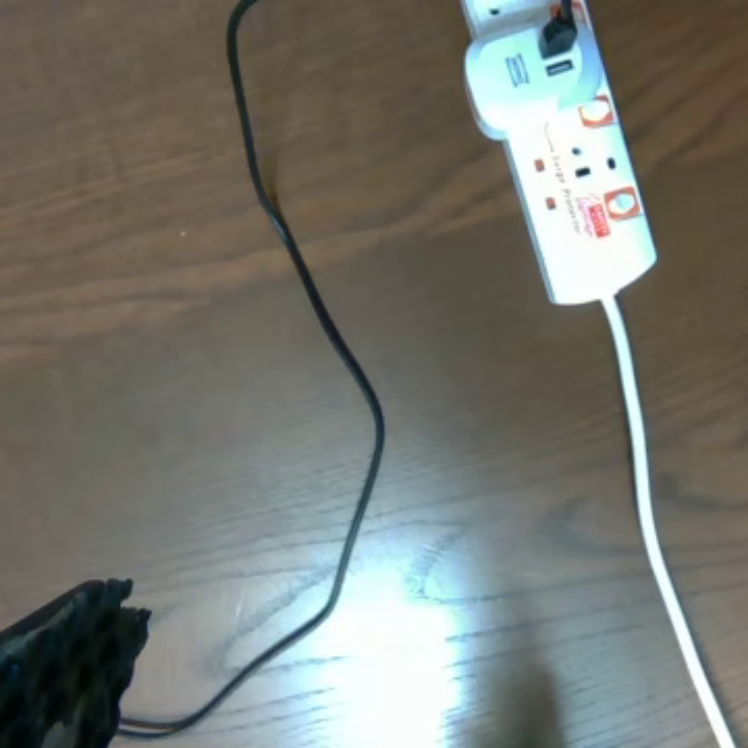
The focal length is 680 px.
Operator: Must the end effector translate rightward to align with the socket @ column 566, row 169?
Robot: Yes
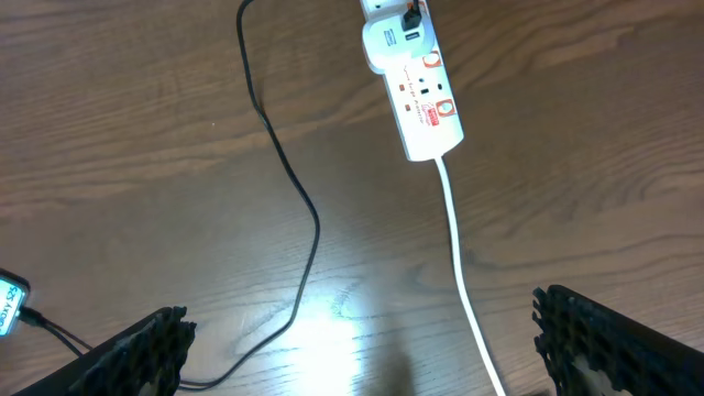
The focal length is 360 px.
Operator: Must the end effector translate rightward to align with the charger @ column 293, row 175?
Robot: No
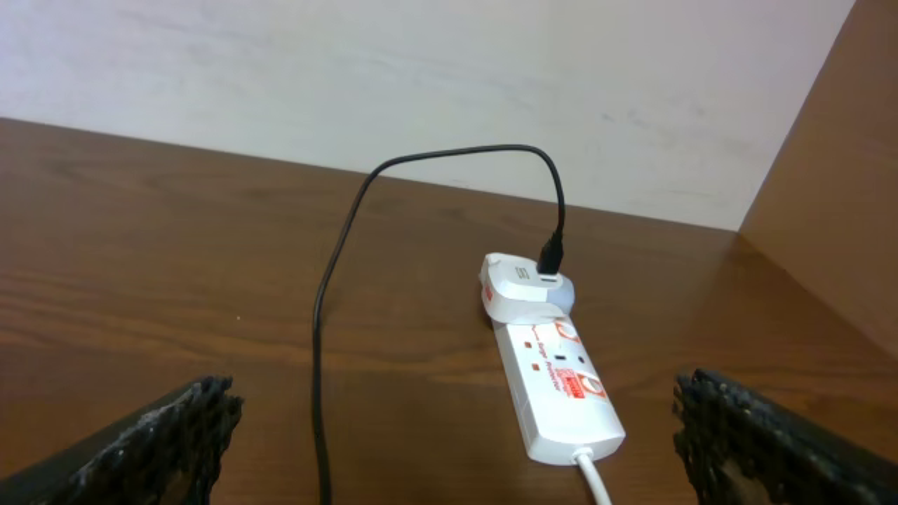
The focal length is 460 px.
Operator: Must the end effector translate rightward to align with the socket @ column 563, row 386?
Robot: Yes
